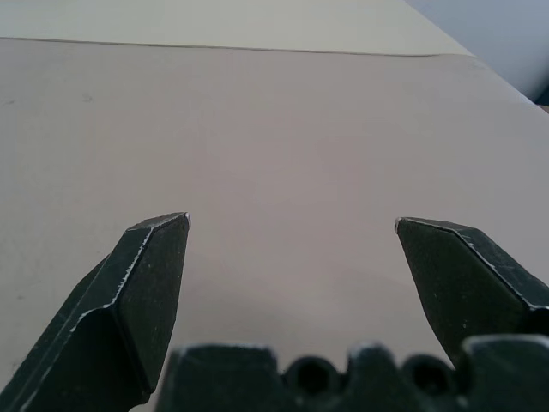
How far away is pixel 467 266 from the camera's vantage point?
0.070 metres

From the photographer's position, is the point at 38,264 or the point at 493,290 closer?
the point at 493,290

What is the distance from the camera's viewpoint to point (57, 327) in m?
0.055

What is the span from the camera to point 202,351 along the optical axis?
0.168 feet

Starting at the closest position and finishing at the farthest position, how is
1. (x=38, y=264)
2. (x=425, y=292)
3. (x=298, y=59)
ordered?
(x=425, y=292) < (x=38, y=264) < (x=298, y=59)

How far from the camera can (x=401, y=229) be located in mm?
101

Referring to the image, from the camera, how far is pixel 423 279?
88mm

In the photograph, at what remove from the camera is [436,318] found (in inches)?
3.22

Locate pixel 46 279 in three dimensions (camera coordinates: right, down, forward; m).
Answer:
(-0.083, 0.027, 0.125)

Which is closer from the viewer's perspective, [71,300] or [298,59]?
[71,300]

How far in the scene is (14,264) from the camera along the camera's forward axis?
0.414 feet

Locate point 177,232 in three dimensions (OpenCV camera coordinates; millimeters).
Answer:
(-24, 7, 90)

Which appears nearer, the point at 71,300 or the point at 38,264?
the point at 71,300

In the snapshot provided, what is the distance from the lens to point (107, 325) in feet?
0.187

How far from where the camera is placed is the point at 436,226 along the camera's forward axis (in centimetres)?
8.2

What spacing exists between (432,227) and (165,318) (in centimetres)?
6.7

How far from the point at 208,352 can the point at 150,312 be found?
22 millimetres

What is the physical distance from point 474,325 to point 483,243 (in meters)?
0.017

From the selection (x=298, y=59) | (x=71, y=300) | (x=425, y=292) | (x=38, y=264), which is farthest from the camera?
(x=298, y=59)

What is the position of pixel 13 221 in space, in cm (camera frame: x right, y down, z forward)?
(-10.6, 0.7, 13.9)

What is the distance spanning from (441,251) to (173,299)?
0.066m
